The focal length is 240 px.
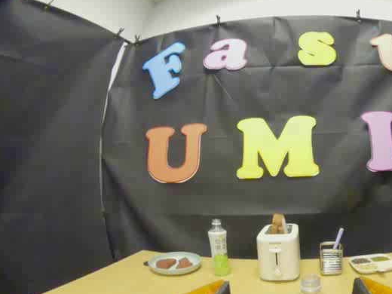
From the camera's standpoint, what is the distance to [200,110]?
1.163 m

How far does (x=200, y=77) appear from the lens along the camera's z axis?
1220 mm

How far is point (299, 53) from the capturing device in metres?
1.060

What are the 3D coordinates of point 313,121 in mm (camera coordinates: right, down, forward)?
(488, -139, 949)

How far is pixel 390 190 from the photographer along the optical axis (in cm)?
72.3

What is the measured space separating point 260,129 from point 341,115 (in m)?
0.361

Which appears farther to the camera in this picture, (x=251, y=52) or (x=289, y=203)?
(x=251, y=52)

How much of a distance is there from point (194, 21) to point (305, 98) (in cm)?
100.6

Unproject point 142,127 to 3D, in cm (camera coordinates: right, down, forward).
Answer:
(-29.3, -12.0, 126.5)

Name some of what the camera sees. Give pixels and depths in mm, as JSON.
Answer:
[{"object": "compartment dish", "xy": [374, 263], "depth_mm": 522}, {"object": "utensil", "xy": [339, 237], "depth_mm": 642}, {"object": "tall thin green bottle", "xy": [218, 249], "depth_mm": 713}, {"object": "white toaster", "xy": [278, 250], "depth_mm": 599}]

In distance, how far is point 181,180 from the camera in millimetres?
1100

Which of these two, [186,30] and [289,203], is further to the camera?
[186,30]

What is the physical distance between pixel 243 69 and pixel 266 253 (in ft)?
3.144

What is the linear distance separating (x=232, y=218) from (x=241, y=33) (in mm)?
1106

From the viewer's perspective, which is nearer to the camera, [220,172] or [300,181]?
[300,181]

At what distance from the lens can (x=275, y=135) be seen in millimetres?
997

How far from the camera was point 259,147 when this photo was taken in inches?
39.69

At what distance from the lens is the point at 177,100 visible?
48.69 inches
